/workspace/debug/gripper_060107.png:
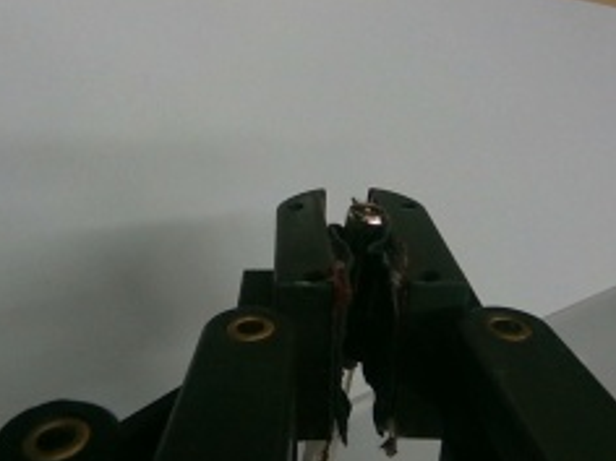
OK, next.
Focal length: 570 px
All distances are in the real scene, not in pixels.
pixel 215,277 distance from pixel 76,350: 1.5 inches
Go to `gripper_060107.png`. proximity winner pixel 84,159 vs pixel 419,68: pixel 84,159
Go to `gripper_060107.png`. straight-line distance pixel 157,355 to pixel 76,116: 2.6 inches
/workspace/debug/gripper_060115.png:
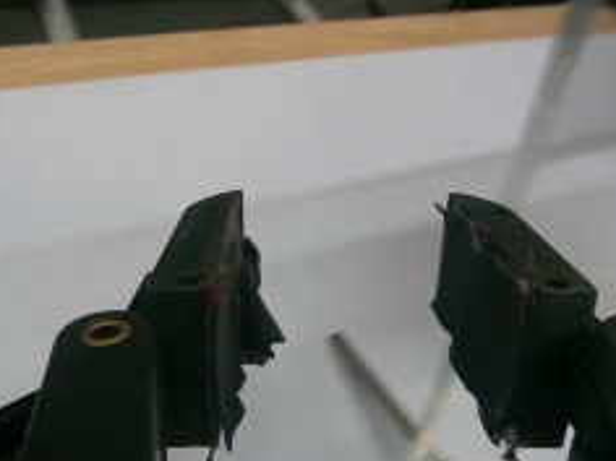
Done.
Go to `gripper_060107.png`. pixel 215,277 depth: 5.6 inches
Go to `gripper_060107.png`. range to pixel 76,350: 4.6 inches
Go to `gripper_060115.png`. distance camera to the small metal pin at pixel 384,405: 8.6 inches
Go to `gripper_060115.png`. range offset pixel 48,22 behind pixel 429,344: 50.8 inches
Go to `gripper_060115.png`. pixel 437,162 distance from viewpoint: 13.3 inches
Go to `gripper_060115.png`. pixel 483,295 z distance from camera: 3.4 inches
